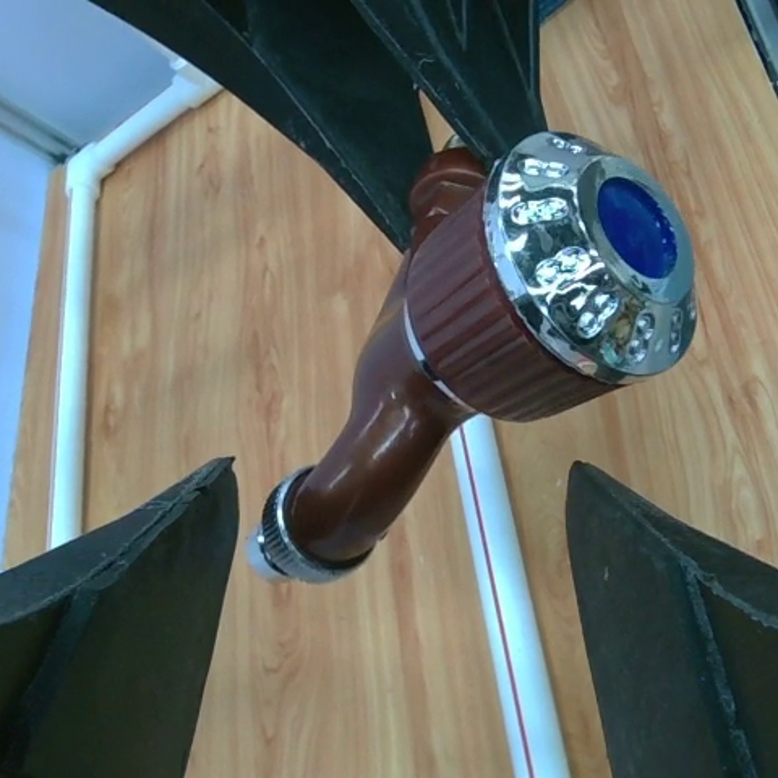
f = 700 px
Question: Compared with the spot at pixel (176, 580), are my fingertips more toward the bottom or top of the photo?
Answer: The fingertips are closer to the top edge than the spot at pixel (176, 580).

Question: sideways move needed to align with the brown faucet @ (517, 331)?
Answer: It's 1.6 cm to the right.

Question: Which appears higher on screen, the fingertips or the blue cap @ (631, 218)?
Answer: The blue cap @ (631, 218) is higher in the frame.

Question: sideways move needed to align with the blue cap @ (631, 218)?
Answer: It's 3.1 cm to the right.

